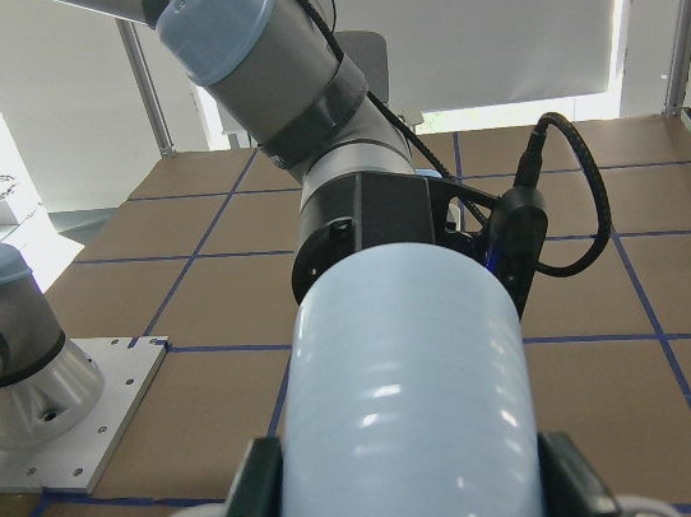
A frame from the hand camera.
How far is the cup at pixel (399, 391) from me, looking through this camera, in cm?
The cup at pixel (399, 391) sits about 13.2 cm away.

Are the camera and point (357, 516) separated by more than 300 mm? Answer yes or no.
No

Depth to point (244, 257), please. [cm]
I'd say 104.5 cm.

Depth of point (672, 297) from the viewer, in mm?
About 800 mm from the camera.

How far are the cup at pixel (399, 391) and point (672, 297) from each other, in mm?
approx 798 mm

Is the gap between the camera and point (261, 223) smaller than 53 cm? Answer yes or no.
No

